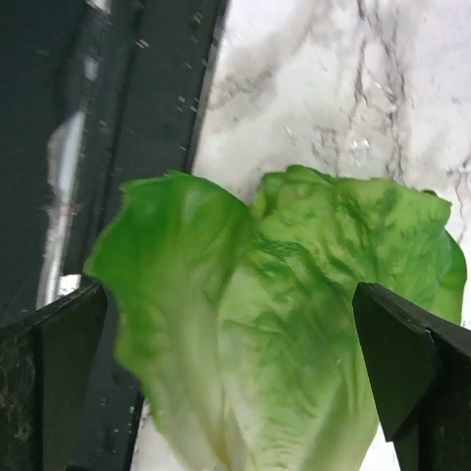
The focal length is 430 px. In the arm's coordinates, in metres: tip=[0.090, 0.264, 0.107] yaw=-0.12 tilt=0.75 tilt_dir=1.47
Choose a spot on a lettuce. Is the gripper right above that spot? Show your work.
Lettuce: at (230, 275)
Where the gripper would land: (231, 281)
Gap right in the image ≈ -0.001 m
Gap up in the image ≈ 0.002 m
Image right, in the arm's axes = (cos(yaw), sin(yaw)) = (cos(-0.12), sin(-0.12)) = (0.993, -0.120)
Image up, in the arm's axes = (-sin(yaw), cos(yaw)) = (0.120, 0.993)
Move = gap right × image right + gap up × image up = -0.001 × (0.993, -0.120) + 0.002 × (0.120, 0.993) = (-0.001, 0.002) m
New position = tip + move = (0.090, 0.264) + (-0.001, 0.002) = (0.089, 0.266) m
Length of the move = √((-0.001)² + 0.002²) = 0.002 m
Lined up (within 0.02 m)? 0.002 < 0.02, so yes
